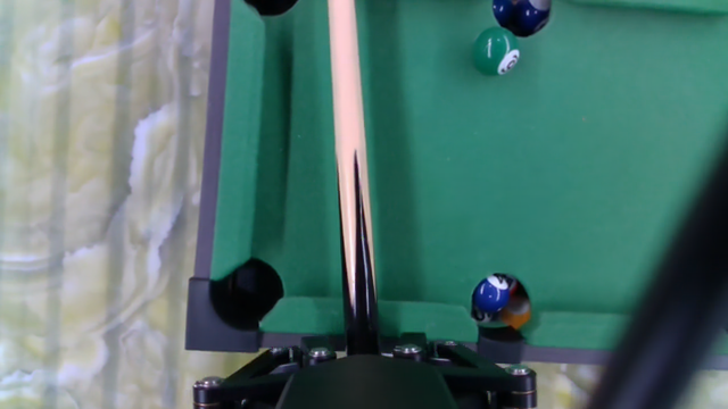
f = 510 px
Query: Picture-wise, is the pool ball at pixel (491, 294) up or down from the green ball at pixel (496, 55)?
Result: down
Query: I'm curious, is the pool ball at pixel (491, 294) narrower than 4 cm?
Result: yes
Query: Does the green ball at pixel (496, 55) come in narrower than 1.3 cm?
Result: no
